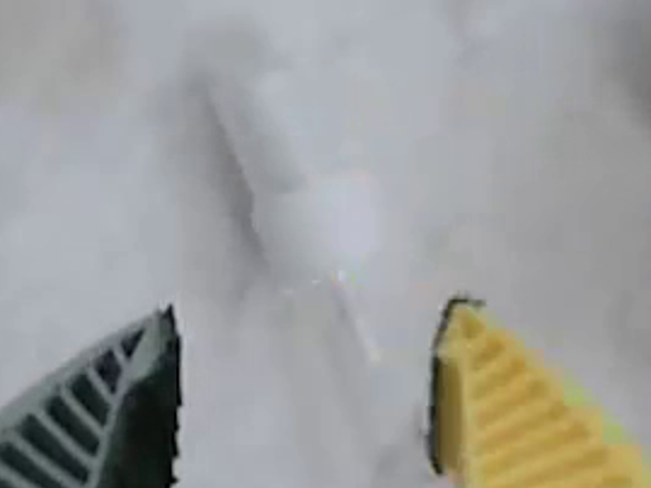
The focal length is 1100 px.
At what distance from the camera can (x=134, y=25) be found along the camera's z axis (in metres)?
0.192

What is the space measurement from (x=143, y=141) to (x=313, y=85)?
0.032 meters

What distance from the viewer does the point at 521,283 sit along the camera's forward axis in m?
0.209

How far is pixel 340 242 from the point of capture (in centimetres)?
19.3

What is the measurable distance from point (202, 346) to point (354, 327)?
1.09 inches

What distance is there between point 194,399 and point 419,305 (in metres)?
0.044

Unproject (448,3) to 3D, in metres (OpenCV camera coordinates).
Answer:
(0.023, -0.045, 0.204)

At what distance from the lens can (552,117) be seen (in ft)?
0.686

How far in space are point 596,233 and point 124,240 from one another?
88mm

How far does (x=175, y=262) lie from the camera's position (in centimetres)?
19.6

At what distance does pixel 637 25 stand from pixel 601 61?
0.010 meters

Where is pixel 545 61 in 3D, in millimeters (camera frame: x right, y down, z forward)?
(41, -34, 208)

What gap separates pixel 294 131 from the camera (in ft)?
0.645

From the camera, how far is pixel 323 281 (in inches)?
7.85

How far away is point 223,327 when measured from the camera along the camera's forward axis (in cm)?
19.8

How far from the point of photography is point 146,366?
0.410ft

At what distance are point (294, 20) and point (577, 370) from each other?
0.084 metres

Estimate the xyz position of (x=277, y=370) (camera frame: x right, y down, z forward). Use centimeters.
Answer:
(-0.9, 2.3, 20.1)
